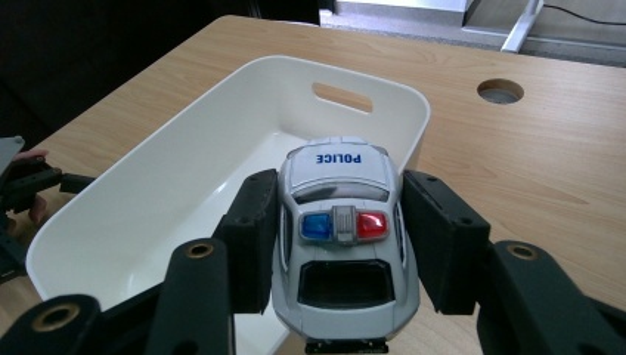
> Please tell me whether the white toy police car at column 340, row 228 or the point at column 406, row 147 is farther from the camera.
The point at column 406, row 147
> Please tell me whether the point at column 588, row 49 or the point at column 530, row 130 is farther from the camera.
The point at column 588, row 49
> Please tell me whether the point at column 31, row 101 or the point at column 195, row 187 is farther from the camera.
The point at column 31, row 101
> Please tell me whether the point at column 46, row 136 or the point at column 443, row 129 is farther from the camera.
The point at column 46, row 136
